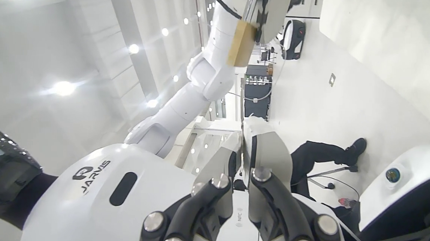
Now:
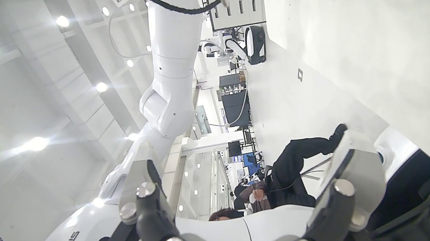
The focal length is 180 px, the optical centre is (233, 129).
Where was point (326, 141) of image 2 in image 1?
[341, 151]
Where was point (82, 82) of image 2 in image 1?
[117, 40]
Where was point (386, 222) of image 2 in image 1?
[383, 238]
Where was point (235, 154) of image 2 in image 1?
hidden
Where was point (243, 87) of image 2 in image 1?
[268, 81]
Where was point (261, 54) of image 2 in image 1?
[296, 51]
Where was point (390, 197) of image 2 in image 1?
[395, 214]
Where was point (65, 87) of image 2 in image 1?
[101, 41]
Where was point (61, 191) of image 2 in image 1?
[77, 137]
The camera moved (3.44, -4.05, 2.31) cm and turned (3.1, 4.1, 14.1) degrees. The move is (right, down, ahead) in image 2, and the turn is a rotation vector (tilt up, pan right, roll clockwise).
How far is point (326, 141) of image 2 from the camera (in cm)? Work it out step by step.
Match in image 1: (341, 151)
Lens distortion: small
Without the rotation = (341, 151) rotated by (-3.1, -4.1, -14.1) degrees = (328, 135)
Parallax in y = 135 - 141 = -6 px, too small to triangulate
Depth by eye ~ 133.7 cm
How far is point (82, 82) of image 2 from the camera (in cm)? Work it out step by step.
Match in image 1: (117, 40)
Lens distortion: too large to triangulate
Depth by eye ~ 323.2 cm
